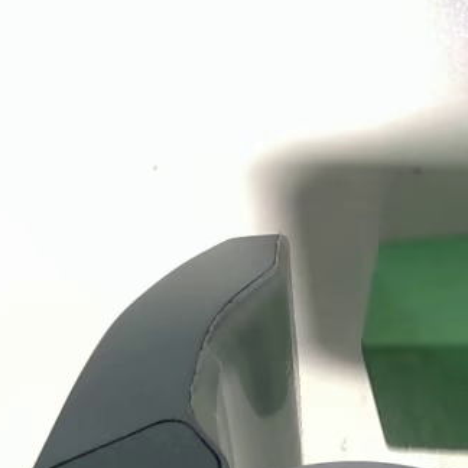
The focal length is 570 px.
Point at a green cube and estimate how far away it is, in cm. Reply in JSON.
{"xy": [454, 335], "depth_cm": 12.4}
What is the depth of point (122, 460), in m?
0.07
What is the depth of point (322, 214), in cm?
15.6
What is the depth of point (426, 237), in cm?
15.2
